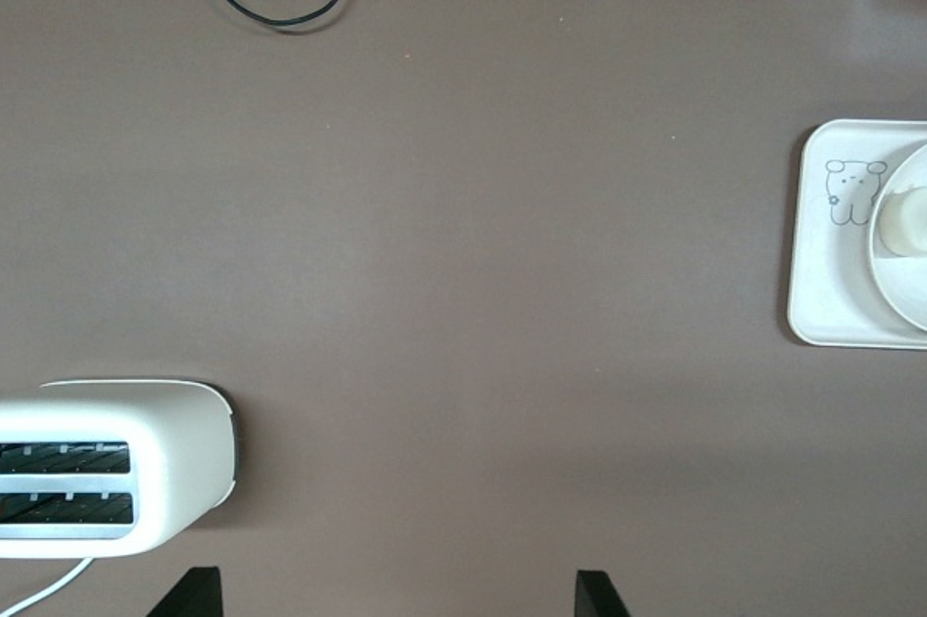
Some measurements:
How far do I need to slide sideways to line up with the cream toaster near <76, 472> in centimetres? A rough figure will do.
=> Left 26 cm.
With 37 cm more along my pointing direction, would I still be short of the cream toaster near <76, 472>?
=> No.
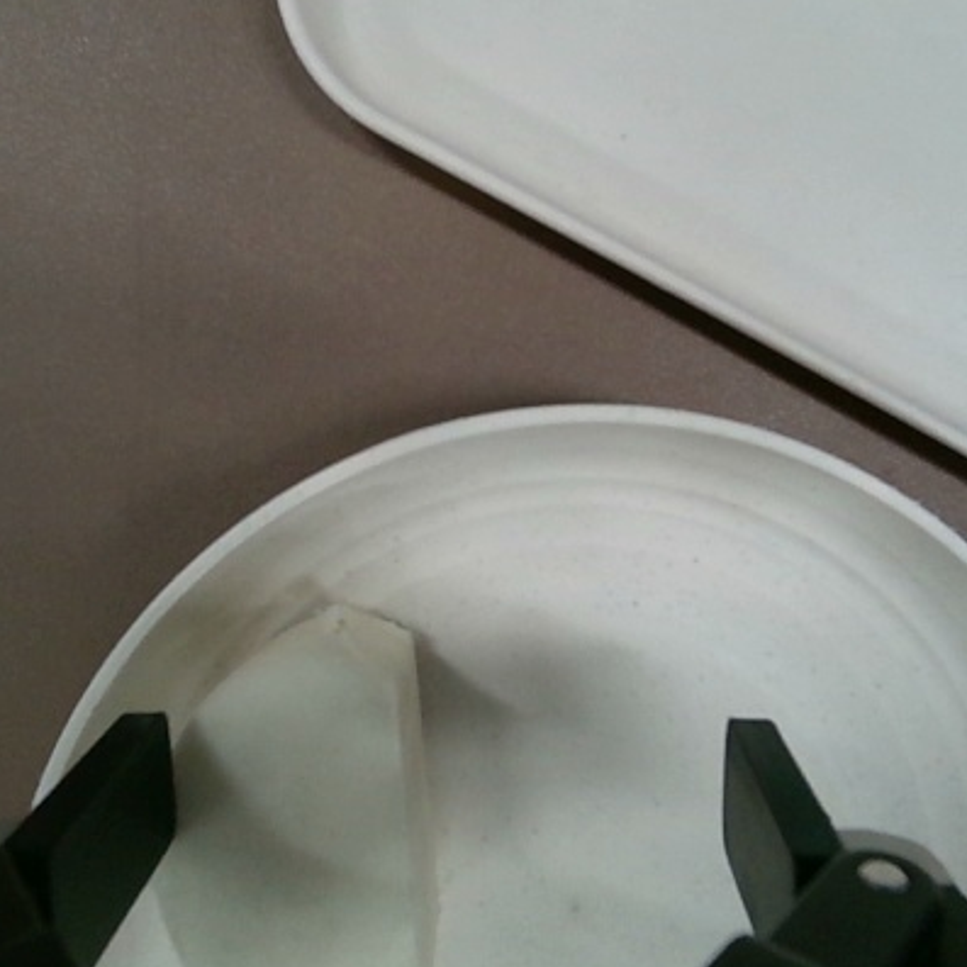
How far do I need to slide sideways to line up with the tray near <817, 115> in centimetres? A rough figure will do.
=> Right 7 cm.
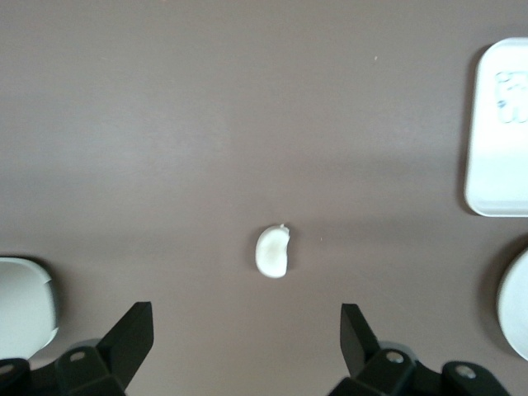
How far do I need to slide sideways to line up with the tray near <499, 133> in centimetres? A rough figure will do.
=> Right 31 cm.
